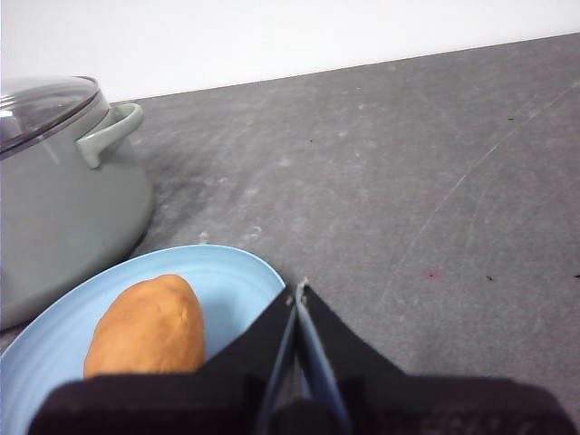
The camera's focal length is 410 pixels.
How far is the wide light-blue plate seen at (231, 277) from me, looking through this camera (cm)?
31.8 centimeters
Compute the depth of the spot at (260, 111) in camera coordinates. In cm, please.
63.2 centimeters
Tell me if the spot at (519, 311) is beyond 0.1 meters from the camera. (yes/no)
yes
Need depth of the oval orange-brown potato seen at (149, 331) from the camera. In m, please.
0.219 meters
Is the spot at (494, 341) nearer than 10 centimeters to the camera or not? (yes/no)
no
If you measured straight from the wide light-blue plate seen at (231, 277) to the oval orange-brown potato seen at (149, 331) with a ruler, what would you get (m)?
0.103 meters
